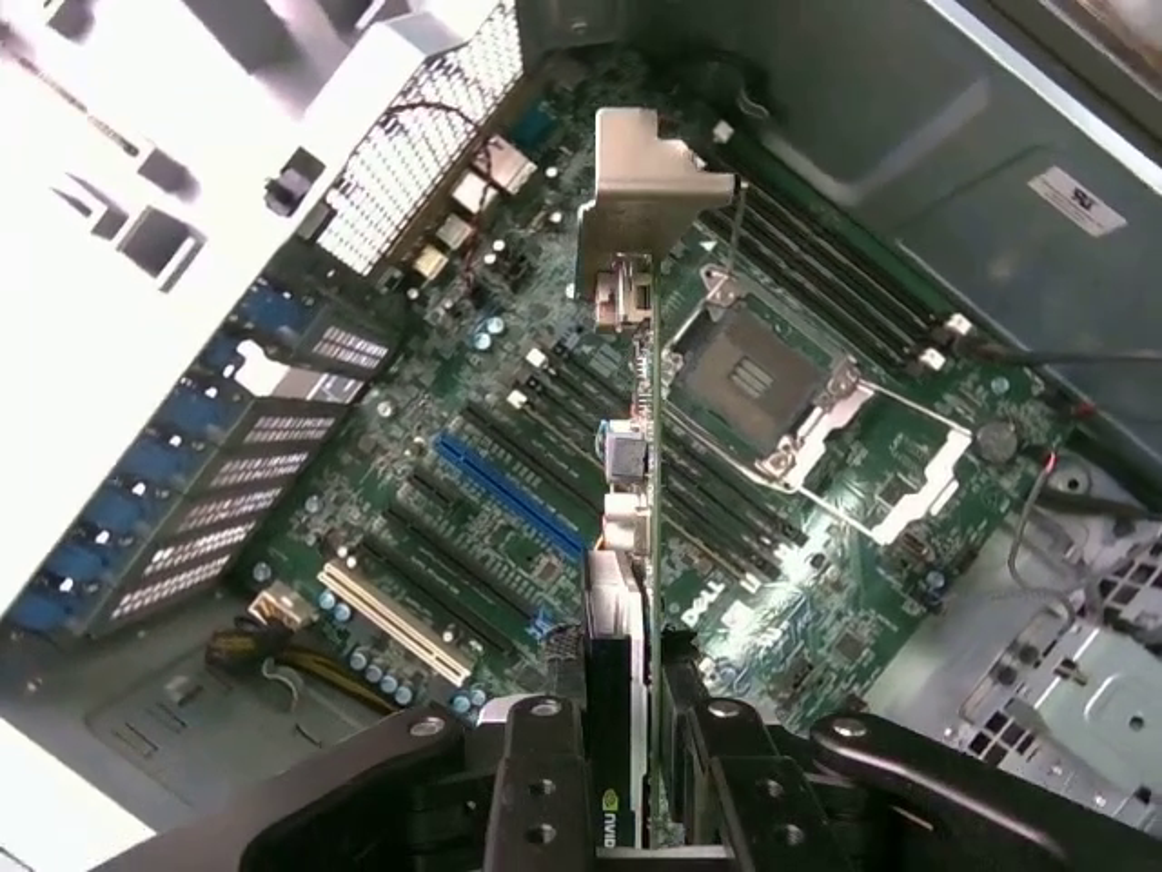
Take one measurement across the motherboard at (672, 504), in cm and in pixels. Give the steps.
True span ~ 30.4 cm
Edges: (381, 272), (881, 671)
Apparent span = sqrt((881 - 381)**2 + (671 - 272)**2) = 640 px
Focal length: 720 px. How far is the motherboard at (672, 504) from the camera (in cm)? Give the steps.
Distance = focal length * true span / apparent span = 720 * 30.4 / 640 = 34.2 cm
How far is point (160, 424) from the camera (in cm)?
23.1
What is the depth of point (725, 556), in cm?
34.6
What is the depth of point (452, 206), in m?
0.323
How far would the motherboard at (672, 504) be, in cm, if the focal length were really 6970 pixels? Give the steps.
Distance = focal length * true span / apparent span = 6970 * 30.4 / 640 = 331.1 cm
